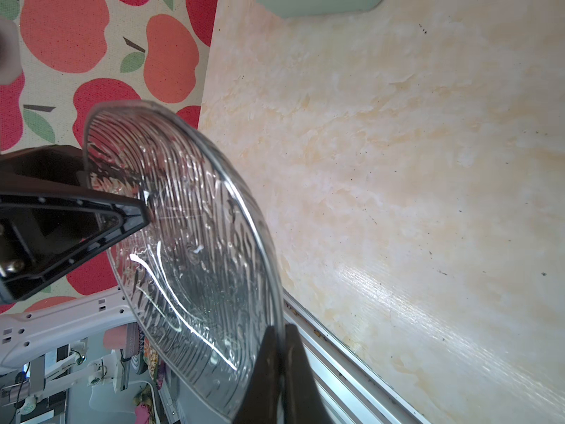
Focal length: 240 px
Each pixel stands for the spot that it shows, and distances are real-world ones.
Let me check the distance from the spot at 314,187 to the spot at 518,388. Round it. Answer: 0.26 meters
Tell me which of the spot at 57,15 and the spot at 314,187 sits nearer to the lens. Answer: The spot at 314,187
Need depth of the spot at 440,289 from the camera. Round it. Answer: 0.23 meters
How far does the spot at 396,275 lie from the point of view of this shot? Round it. Answer: 0.26 meters
